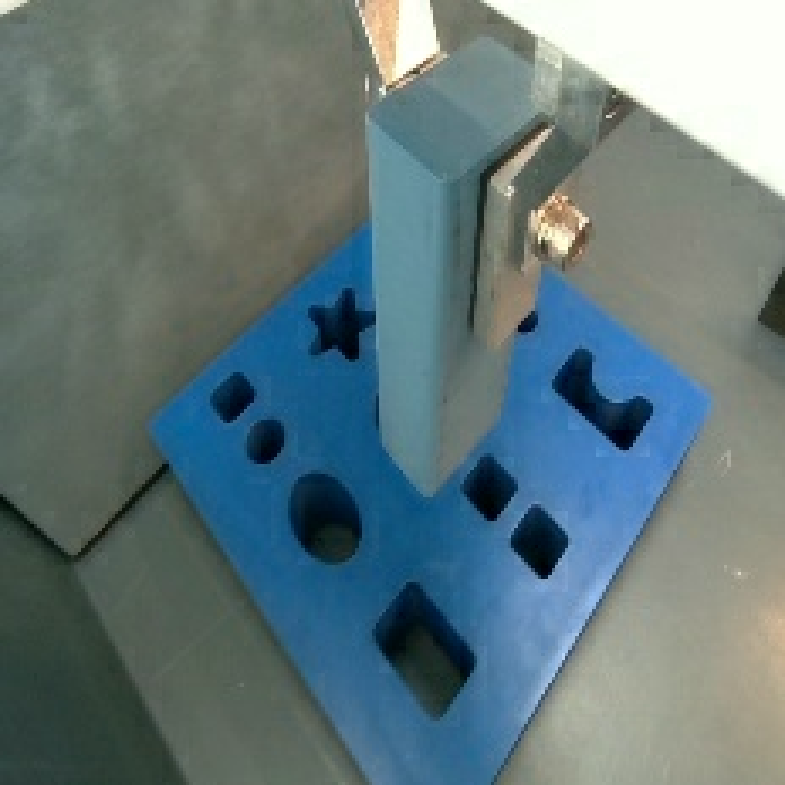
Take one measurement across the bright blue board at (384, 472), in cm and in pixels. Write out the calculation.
Actual span ≈ 23.4 cm
Endpoints: (226, 350), (585, 627)
Apparent span = √((585 - 226)² + (627 - 350)²) = 453 px
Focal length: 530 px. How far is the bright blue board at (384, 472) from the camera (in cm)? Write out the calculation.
Depth = focal length · actual span / apparent span = 530 · 23.4 / 453 = 27.4 cm
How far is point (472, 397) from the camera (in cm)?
17.6
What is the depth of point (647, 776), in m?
0.258
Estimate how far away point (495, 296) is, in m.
0.133
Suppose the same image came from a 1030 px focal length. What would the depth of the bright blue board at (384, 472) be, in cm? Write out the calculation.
Depth = focal length · actual span / apparent span = 1030 · 23.4 / 453 = 53.2 cm
